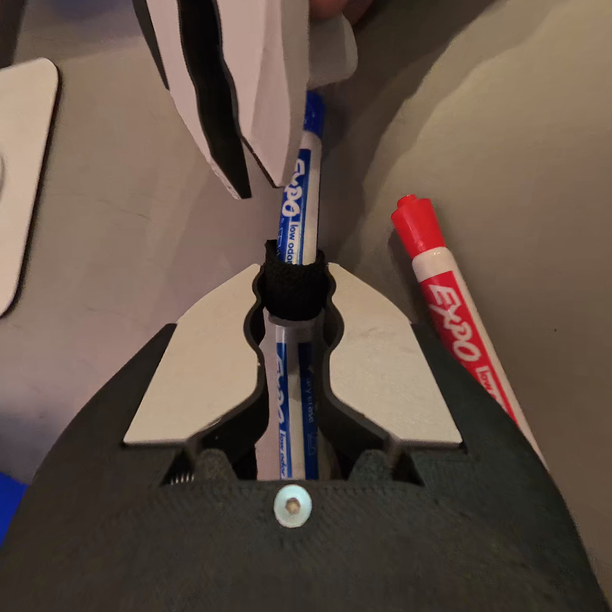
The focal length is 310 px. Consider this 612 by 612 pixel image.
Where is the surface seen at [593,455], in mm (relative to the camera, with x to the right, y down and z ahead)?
(110, 57, 124)

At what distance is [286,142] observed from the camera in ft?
0.333

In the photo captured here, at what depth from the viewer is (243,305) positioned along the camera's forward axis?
100 millimetres

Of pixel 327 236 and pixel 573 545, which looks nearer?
pixel 573 545

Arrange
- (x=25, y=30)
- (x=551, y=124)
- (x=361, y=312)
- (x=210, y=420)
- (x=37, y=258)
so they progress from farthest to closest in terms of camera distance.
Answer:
(x=25, y=30), (x=37, y=258), (x=551, y=124), (x=361, y=312), (x=210, y=420)

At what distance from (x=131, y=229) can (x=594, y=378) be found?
0.260 m

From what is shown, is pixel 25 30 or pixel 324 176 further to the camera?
pixel 25 30

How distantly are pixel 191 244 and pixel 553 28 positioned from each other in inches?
8.36

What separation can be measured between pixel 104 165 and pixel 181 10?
0.511 feet

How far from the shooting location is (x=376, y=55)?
164 mm

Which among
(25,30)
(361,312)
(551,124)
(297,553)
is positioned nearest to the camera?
(297,553)

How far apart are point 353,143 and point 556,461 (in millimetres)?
171

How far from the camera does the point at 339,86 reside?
168mm

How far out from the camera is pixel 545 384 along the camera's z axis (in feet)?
0.428

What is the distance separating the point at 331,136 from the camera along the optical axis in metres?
0.168

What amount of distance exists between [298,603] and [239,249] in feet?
0.526

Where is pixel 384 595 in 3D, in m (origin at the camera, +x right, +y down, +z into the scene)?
(0.010, 0.039, 0.043)

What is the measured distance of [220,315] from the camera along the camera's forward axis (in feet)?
0.314

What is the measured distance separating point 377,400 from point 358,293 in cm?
4.4

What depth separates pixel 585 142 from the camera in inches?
5.25

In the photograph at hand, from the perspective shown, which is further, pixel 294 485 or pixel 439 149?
pixel 439 149

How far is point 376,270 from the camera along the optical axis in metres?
0.154

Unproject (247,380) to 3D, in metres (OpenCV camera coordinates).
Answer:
(-0.015, 0.018, 0.075)
